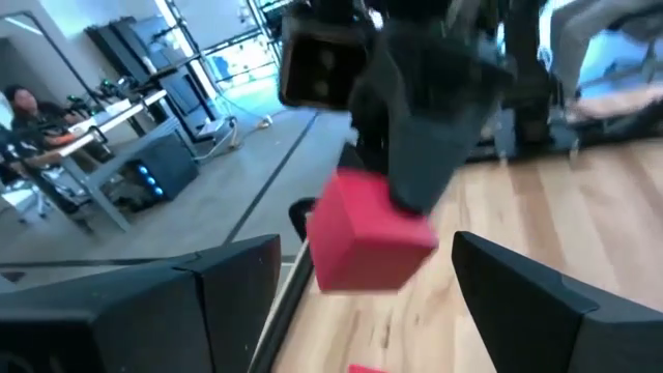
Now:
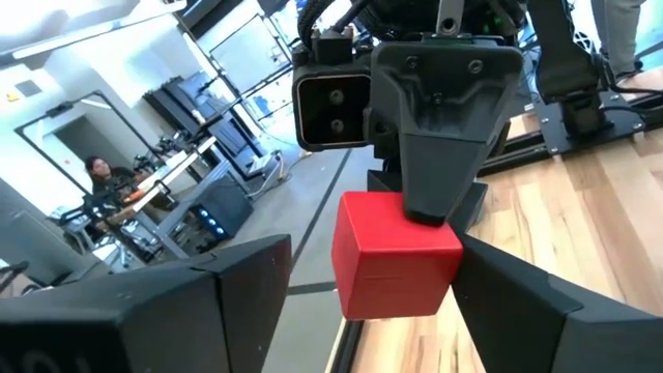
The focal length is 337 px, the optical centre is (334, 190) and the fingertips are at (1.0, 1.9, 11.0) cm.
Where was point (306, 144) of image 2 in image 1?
[284, 100]
